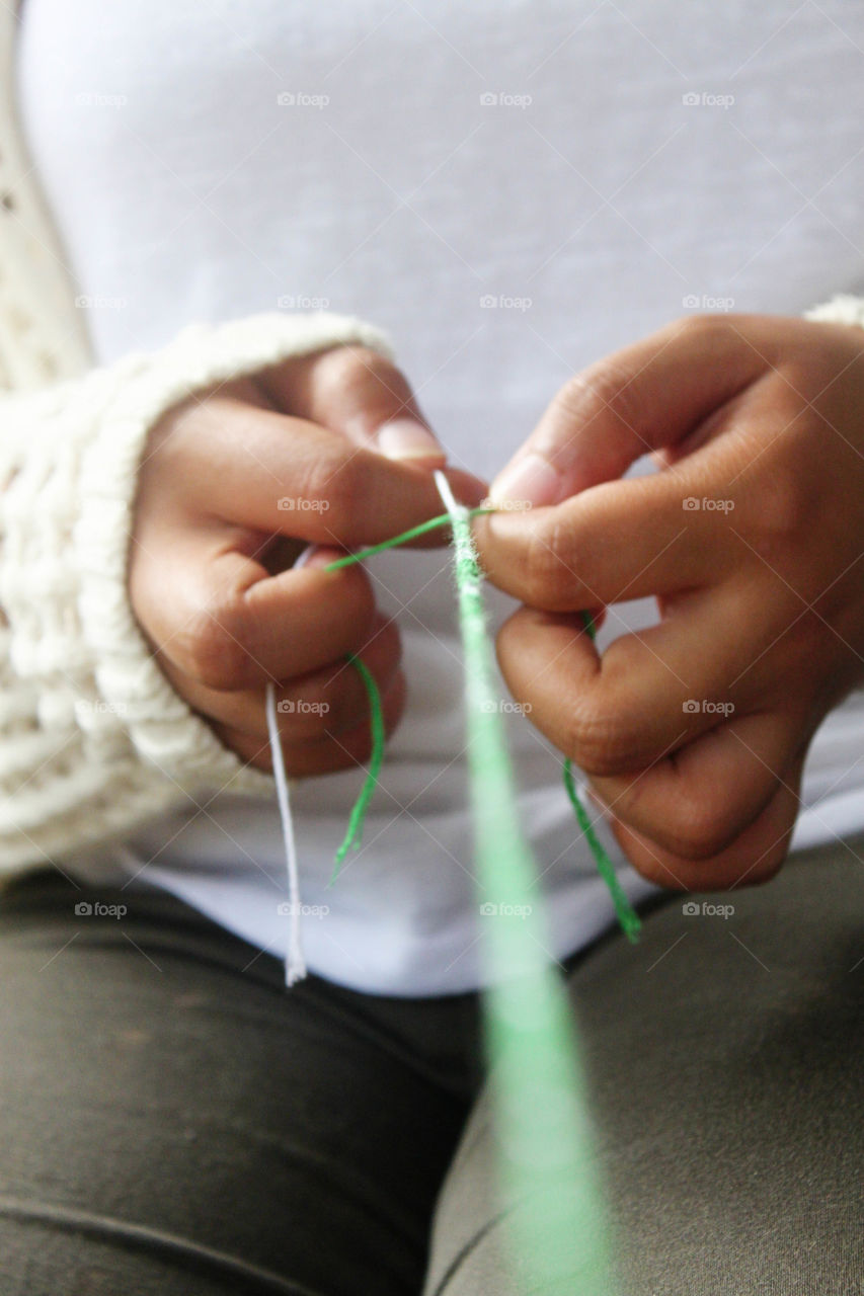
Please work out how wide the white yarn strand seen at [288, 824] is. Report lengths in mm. 2 mm
